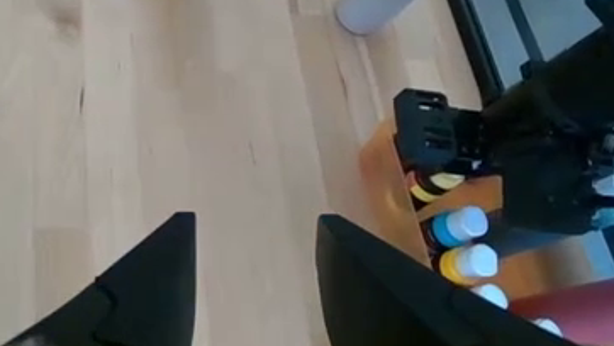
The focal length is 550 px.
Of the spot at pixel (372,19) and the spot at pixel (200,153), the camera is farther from the spot at pixel (372,19).
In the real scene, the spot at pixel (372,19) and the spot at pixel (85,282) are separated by 422mm, point to point.
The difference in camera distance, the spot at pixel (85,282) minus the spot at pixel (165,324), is 367mm.
